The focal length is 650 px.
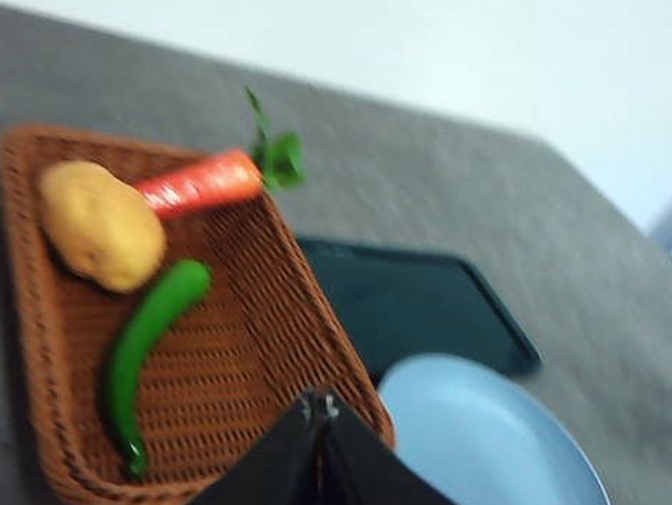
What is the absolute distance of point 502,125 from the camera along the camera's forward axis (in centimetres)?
115.1

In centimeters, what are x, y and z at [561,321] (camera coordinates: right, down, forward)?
(24.9, 7.6, 72.5)

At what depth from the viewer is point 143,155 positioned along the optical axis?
483 mm

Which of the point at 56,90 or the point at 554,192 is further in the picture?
the point at 554,192

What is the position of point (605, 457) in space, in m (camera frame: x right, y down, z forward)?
(0.238, 0.181, 0.575)

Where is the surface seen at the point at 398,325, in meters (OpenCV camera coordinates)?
(0.055, 0.064, 0.568)

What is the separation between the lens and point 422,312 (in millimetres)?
600

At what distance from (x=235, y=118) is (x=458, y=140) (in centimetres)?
41.5

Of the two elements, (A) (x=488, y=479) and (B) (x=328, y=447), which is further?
(A) (x=488, y=479)

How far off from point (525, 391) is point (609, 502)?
0.112m

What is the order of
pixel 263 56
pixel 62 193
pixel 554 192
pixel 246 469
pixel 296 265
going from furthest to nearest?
pixel 554 192 → pixel 263 56 → pixel 296 265 → pixel 62 193 → pixel 246 469

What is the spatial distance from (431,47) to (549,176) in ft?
0.969

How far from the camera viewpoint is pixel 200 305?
1.496ft

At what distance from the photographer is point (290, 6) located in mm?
822

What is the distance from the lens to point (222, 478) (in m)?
0.091

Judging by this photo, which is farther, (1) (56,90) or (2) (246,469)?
(1) (56,90)

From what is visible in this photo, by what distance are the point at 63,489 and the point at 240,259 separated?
24.9cm

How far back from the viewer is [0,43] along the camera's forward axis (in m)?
0.611

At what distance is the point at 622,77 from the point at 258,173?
939mm

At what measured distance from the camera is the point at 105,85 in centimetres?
64.2

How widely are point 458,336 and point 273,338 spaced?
0.713 feet

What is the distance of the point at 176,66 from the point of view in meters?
0.745

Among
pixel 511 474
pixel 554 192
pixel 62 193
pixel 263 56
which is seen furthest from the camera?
pixel 554 192
